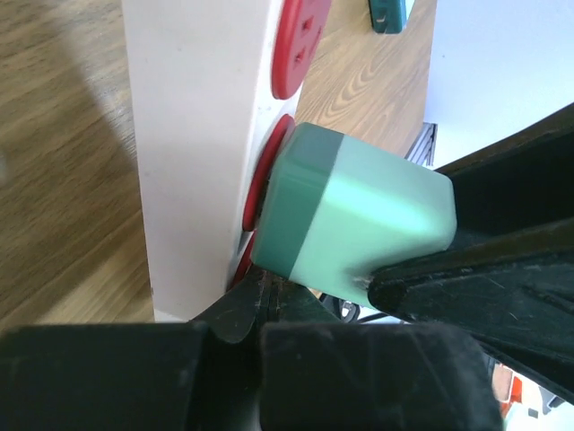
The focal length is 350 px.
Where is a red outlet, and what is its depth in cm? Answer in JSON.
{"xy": [256, 195], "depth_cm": 9.2}
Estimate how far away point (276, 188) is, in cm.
8.4
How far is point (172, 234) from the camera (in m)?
0.104
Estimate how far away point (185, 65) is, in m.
0.069
